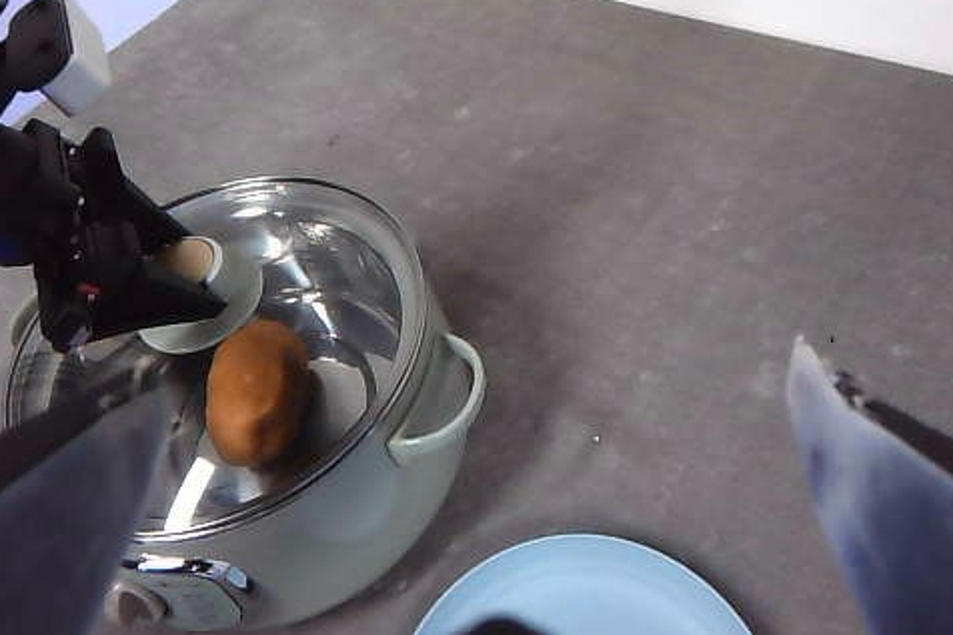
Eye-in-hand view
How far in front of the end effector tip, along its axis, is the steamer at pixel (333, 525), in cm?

25.5 cm or so.

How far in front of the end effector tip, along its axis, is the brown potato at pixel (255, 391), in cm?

32.1 cm or so.

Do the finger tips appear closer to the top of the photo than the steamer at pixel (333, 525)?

Yes.

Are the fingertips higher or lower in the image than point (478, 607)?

In the image, the fingertips appear higher than point (478, 607).

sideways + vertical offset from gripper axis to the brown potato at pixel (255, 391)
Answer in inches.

Move 5.1 in left and 8.1 in down.

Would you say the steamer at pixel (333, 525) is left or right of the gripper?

Left.

